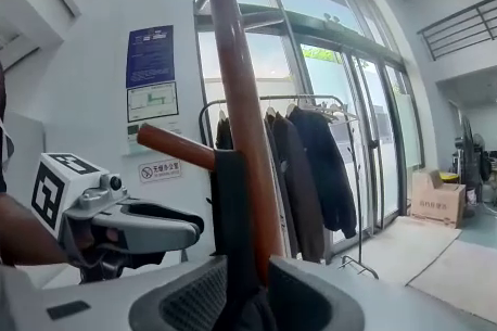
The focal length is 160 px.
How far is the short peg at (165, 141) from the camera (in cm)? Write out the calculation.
Physical size ≈ 6.1 cm
Opposite edges: (137, 131), (214, 160)
Size in the image = √((214 − 137)² + (160 − 131)²) = 82 px
Distance = focal length × physical size / size in the image = 160 × 6.1 / 82 = 11.9 cm
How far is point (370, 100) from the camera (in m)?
1.604
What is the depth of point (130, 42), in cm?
73.1
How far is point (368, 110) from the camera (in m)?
1.625
